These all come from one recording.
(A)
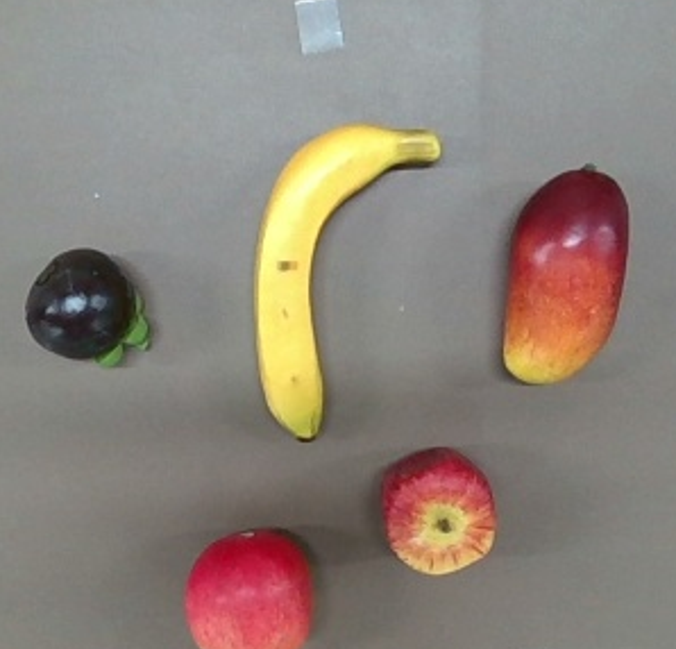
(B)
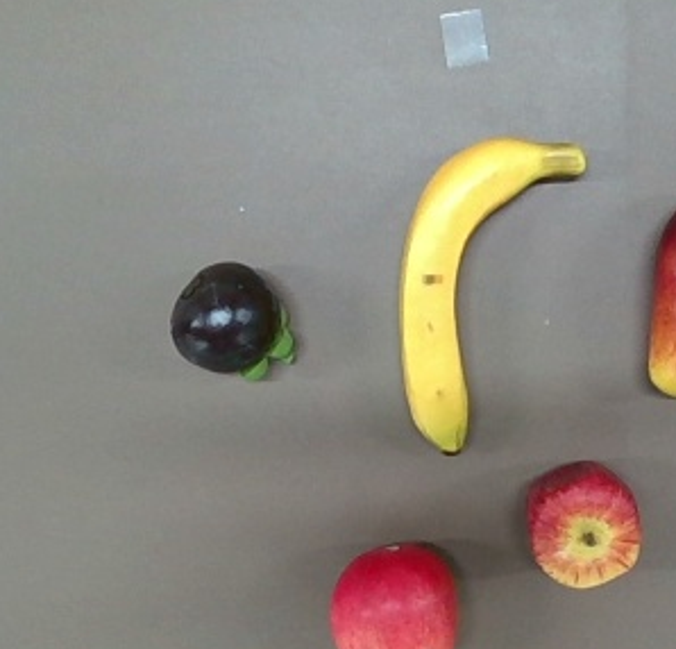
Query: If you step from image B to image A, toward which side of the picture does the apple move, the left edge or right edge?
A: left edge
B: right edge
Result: A
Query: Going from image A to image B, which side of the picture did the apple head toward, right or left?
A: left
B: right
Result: B
